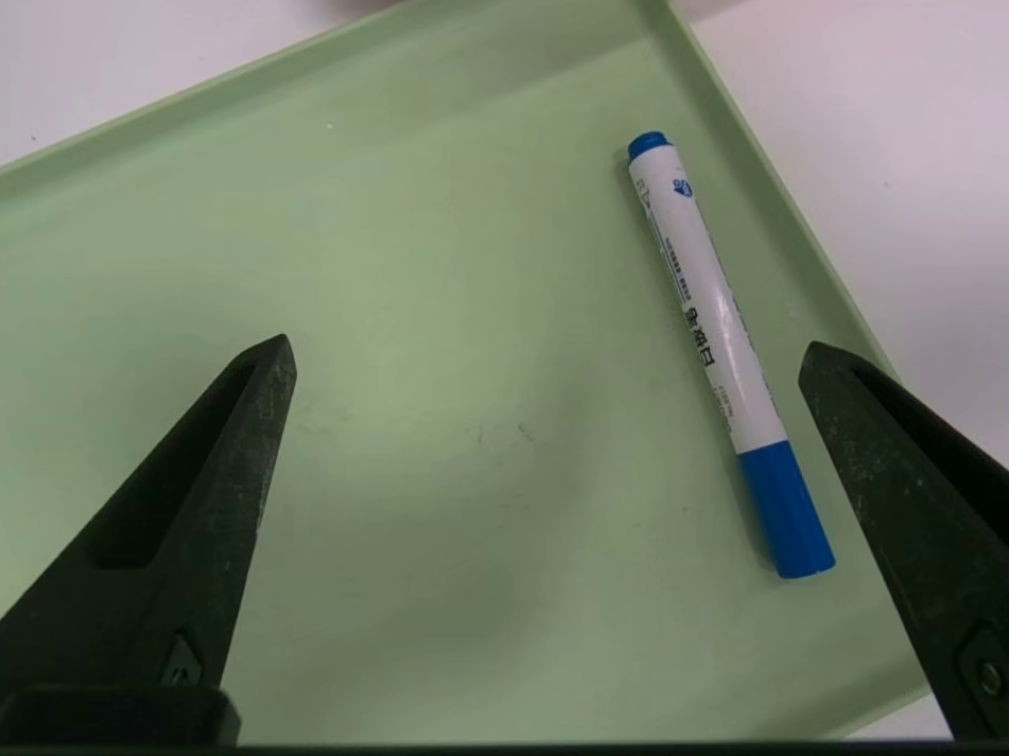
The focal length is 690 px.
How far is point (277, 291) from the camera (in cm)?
22.9
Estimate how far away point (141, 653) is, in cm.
6.8
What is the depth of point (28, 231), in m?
0.235
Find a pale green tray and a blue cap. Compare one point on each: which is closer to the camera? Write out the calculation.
Pale green tray: pixel (137, 258), depth ≈ 23.2 cm
Blue cap: pixel (787, 510), depth ≈ 19.6 cm
Compare the depths: 19.6 < 23.2
Answer: blue cap
